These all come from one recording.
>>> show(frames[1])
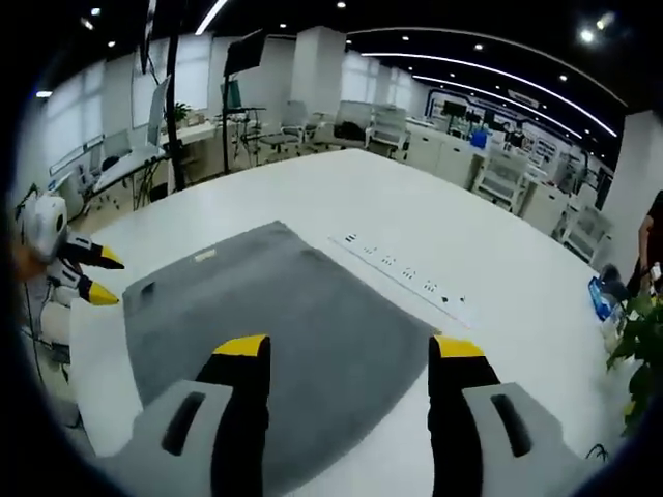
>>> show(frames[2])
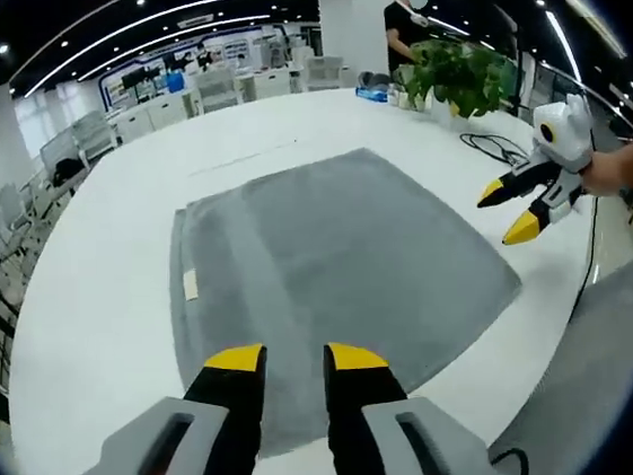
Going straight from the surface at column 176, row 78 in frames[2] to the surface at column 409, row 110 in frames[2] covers 309 cm.
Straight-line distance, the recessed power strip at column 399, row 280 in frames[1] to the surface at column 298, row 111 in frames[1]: 332 cm.
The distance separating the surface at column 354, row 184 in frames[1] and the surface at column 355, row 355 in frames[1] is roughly 51 cm.
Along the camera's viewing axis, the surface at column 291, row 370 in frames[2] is 18 cm out.
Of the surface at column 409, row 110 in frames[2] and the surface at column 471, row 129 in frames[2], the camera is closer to the surface at column 471, row 129 in frames[2].
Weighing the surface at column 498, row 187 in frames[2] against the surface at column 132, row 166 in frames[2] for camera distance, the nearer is the surface at column 498, row 187 in frames[2].
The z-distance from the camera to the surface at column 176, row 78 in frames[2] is 224 cm.
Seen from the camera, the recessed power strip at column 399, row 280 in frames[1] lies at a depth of 34 cm.
